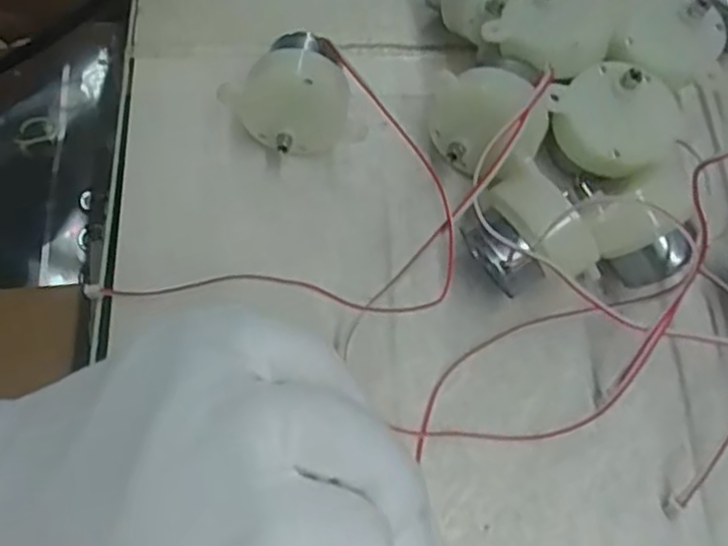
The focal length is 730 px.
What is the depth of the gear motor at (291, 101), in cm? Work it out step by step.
Opposite edges: (278, 37), (362, 137)
Real size ≈ 3.9 cm
Apparent size = sqrt((362 - 278)^2 + (137 - 37)^2) = 131 px
Depth = focal length * real size / apparent size = 730 * 3.9 / 131 = 21.7 cm
